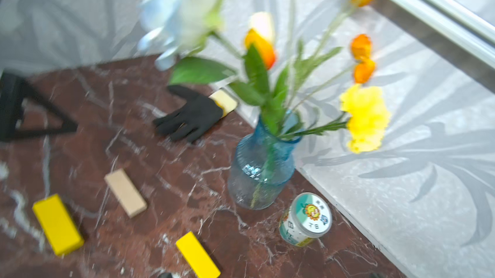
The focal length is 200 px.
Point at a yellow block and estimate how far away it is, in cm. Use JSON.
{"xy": [64, 238], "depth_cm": 29.9}
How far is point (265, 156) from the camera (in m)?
0.341
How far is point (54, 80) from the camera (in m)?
0.452
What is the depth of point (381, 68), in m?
0.363
